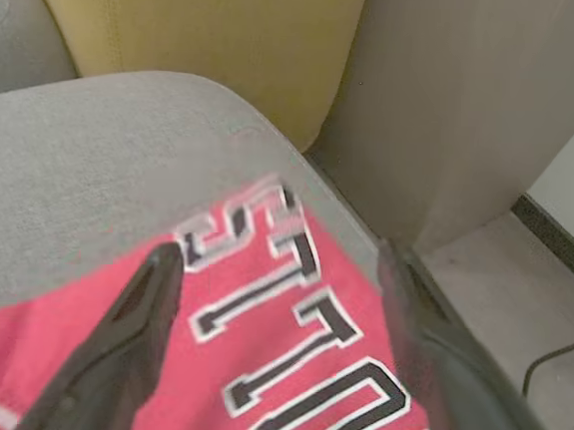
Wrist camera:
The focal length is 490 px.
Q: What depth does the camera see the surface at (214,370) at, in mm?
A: 205mm
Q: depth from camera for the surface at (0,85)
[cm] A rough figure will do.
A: 43cm
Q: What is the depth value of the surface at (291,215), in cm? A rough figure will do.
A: 28cm
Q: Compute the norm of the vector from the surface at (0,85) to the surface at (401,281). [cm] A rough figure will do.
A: 46cm
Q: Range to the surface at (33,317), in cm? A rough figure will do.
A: 22cm
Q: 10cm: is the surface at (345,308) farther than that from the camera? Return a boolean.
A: true
